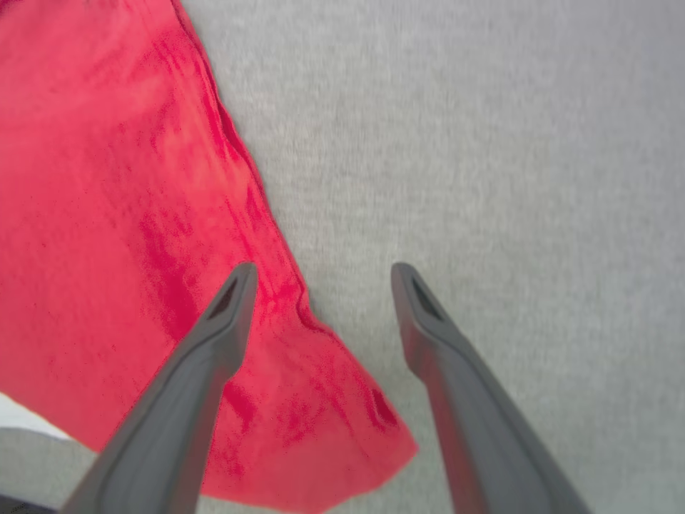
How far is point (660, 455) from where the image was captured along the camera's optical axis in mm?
146

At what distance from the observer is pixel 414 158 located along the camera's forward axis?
16.4 cm

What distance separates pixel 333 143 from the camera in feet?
0.537

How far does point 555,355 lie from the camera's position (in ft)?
0.499

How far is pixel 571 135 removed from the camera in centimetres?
16.8

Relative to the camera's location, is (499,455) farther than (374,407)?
No

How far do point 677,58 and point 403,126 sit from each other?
0.155m

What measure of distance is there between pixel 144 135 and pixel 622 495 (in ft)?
0.865

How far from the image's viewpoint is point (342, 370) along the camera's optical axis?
5.84 inches

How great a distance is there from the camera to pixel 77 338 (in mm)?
146

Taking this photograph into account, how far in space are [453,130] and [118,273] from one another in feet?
0.561

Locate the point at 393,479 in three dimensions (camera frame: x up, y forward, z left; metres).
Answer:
(-0.093, 0.147, -0.021)

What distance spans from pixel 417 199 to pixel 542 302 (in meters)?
0.070

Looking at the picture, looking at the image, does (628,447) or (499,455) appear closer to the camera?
(499,455)

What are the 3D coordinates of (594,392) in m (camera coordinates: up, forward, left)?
(-0.057, 0.150, -0.105)

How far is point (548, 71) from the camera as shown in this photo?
0.176m

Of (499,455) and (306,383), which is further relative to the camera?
(306,383)

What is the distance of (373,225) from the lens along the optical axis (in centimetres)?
15.8

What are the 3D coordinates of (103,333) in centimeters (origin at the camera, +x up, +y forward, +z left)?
(-3.4, 14.9, 10.8)

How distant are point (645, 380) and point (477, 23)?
0.607ft

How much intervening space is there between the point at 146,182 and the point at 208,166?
31mm
